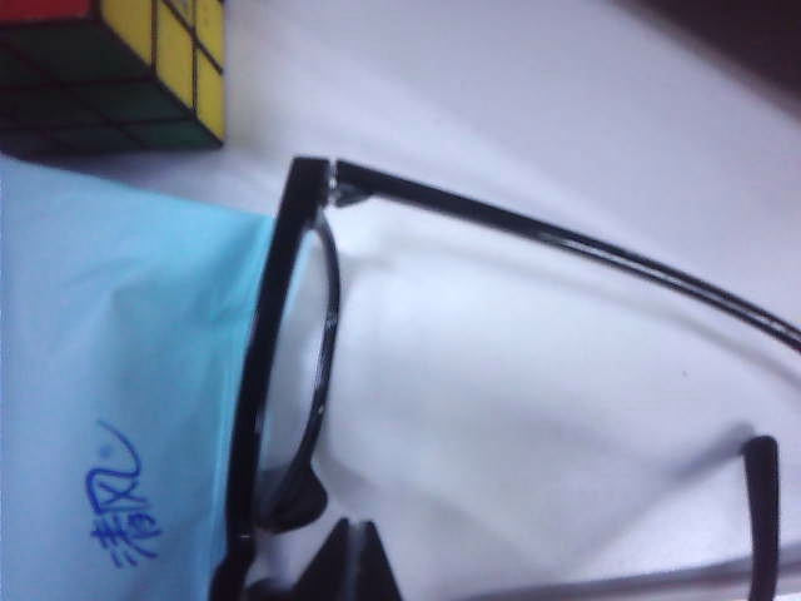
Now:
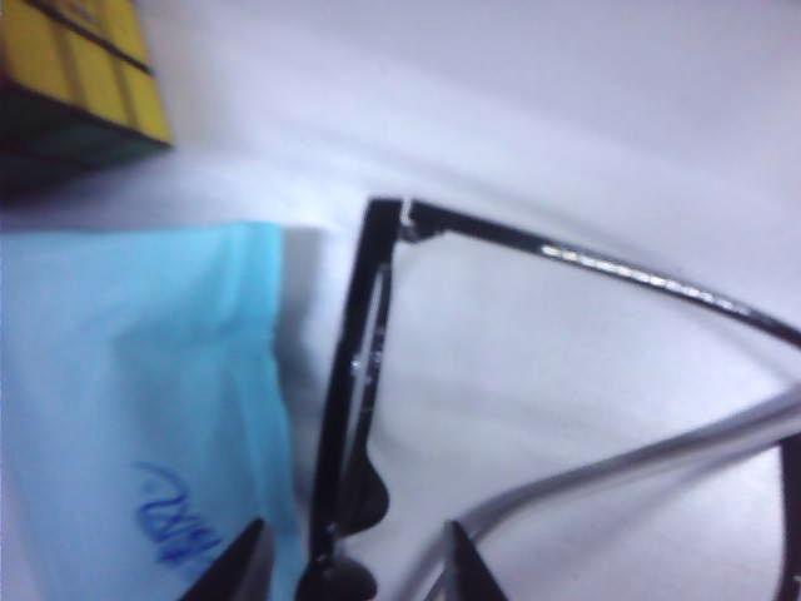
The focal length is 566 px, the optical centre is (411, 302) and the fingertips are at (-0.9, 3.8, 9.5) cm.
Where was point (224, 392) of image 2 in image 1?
[208, 379]
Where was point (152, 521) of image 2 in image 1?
[97, 489]
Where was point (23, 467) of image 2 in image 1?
out of view
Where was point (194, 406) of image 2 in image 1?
[175, 383]
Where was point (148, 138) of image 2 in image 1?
[203, 125]
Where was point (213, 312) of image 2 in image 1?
[221, 296]
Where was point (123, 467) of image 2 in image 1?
[84, 421]
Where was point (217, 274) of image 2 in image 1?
[232, 260]
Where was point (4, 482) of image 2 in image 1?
out of view
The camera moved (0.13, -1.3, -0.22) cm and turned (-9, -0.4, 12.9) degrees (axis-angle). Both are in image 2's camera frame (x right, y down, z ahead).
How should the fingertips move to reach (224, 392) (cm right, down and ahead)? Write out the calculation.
In image 1: (208, 379)
Lens distortion: small
With the camera's turn undone = (208, 379) rotated by (9, 0.4, -12.9) degrees = (227, 332)
Shift in y = 332 - 392 = -60 px
Pixels from centre = 332 - 302 = 30 px
Depth = (focal length * move down - pixels from centre * move ahead) / shift = (566 * (-1.3) - 30 * (-0.22)) / (-60) = (-735.8 - (-6.6)) / (-60) = -729.2 / (-60) = 12.2 cm
Right of the camera = (x - centre x) * depth / focal length = (224 - 411) * 12.2 / 566 = -4.0 cm
Down from the camera = (y - centre y) * depth / focal length = (392 - 302) * 12.2 / 566 = 1.9 cm
Offset = (right, down, depth) - fingertips = (-4.0, 1.9, 12.2) - (-0.9, 3.8, 9.5) = (-3.1, -1.9, 2.7) cm
If I closed now, would that point be between the fingertips? no
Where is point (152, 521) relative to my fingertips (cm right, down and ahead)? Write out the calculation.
In image 1: (97, 489)
Lens distortion: small
With the camera's turn undone = (97, 489) rotated by (9, 0.4, -12.9) degrees = (154, 455)
Shift in y = 455 - 521 = -66 px
Pixels from centre = 455 - 302 = 153 px
Depth = (focal length * move down - pixels from centre * move ahead) / shift = (566 * (-1.3) - 153 * (-0.22)) / (-66) = (-735.8 - (-33.66)) / (-66) = -702.14 / (-66) = 10.6 cm
Right of the camera = (x - centre x) * depth / focal length = (152 - 411) * 10.6 / 566 = -4.9 cm
Down from the camera = (y - centre y) * depth / focal length = (521 - 302) * 10.6 / 566 = 4.1 cm
Offset = (right, down, depth) - fingertips = (-4.9, 4.1, 10.6) - (-0.9, 3.8, 9.5) = (-4.0, 0.3, 1.1) cm
If I closed now, would that point be between the fingertips? maybe
